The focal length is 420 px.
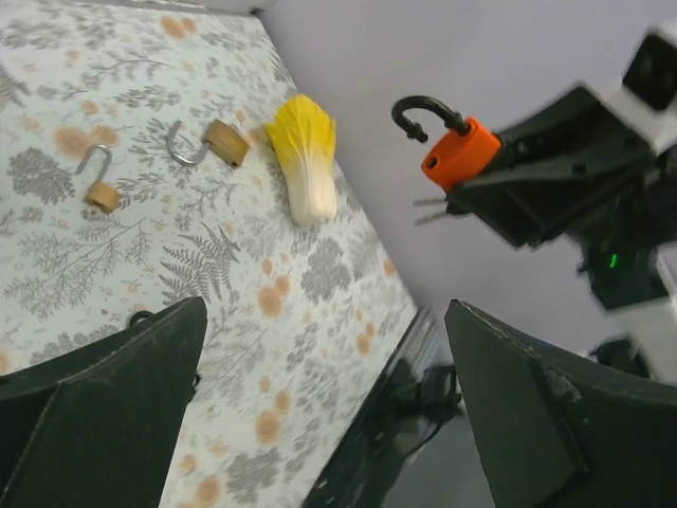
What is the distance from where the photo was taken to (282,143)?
687 mm

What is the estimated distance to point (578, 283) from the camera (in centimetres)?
80.1

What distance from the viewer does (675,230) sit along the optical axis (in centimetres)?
31.9

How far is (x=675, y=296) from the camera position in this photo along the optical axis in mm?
378

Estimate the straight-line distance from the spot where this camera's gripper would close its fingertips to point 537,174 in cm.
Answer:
17.9

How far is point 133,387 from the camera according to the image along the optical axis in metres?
0.095

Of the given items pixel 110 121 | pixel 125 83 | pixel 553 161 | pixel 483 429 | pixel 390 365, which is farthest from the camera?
pixel 390 365

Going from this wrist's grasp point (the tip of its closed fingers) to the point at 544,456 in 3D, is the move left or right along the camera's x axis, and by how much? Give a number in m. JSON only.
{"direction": "right", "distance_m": 0.044}

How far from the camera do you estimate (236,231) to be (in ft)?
1.986

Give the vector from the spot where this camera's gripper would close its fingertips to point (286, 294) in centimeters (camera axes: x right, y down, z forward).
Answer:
(-6.6, 3.9, 48.9)

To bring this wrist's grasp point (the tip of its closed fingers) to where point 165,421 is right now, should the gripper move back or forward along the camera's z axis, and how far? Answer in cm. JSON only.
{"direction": "back", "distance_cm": 3.7}

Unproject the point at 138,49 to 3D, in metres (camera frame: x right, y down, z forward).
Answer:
(-0.269, -0.291, 0.573)

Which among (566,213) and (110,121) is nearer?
(566,213)

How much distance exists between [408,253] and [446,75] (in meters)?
0.373

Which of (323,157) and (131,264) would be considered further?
(323,157)

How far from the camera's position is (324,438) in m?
0.603

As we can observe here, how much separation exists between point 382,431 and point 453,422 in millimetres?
279

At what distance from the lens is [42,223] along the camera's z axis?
411mm

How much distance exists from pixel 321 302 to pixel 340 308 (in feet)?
0.159

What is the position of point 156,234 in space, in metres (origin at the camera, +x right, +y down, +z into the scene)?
(-0.212, -0.029, 0.503)

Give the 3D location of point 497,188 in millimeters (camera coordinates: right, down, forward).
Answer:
(104, -43, 256)

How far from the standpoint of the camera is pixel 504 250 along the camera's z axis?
84.0cm

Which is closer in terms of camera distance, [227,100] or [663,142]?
[663,142]

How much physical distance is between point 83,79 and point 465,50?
606 mm

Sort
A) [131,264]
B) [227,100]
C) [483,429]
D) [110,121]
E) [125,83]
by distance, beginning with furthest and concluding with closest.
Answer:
[227,100], [125,83], [110,121], [131,264], [483,429]

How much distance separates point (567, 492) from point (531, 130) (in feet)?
0.819

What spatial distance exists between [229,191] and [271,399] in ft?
1.001
